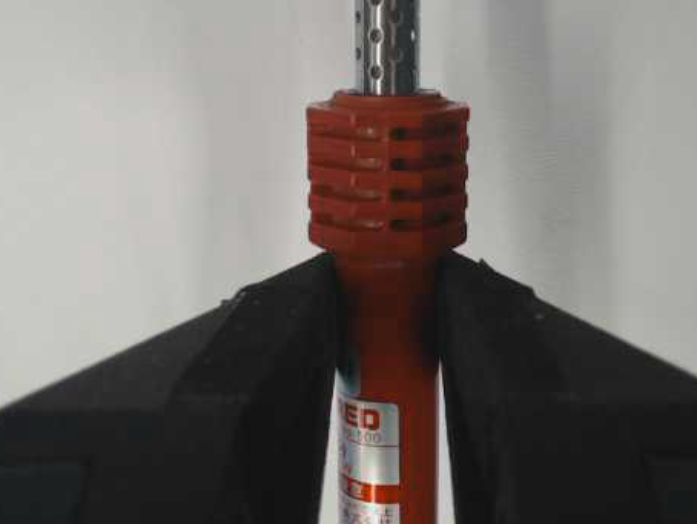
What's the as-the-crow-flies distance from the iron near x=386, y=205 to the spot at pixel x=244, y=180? approximately 0.068 m
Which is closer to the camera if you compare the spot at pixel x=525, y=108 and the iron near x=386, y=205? the iron near x=386, y=205
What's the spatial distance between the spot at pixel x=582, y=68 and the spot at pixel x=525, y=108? approximately 0.014 m
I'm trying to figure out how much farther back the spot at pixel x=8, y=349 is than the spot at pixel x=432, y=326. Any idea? approximately 0.068 m
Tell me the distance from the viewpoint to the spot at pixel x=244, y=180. approximately 0.207 m
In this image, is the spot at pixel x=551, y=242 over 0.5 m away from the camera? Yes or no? no
